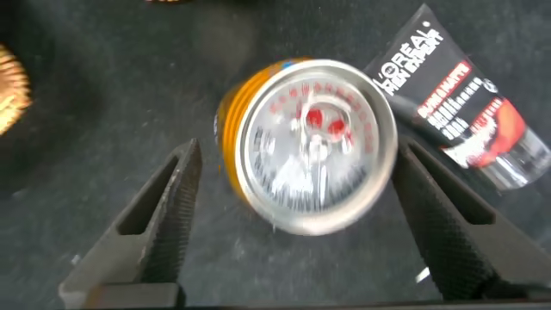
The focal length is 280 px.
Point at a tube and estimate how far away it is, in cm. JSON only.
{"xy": [444, 98], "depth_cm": 17.4}
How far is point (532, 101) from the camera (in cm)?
22.1
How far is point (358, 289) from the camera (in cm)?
21.3
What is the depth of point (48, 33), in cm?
13.9
